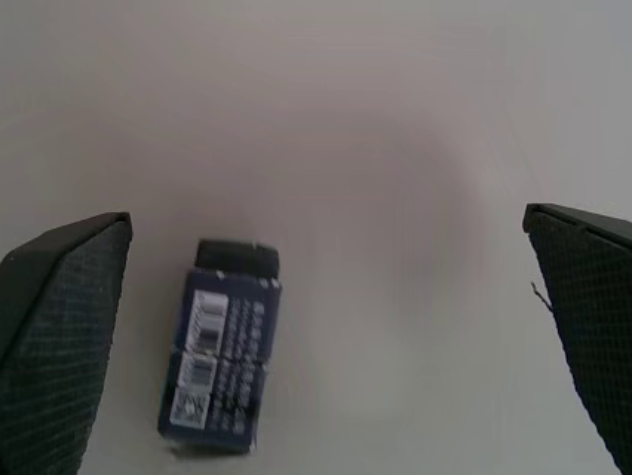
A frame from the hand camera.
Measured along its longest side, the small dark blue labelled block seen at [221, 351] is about 3.3 cm.
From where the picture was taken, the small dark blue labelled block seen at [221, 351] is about 9.2 cm away.
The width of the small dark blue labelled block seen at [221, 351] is 1.5 cm.
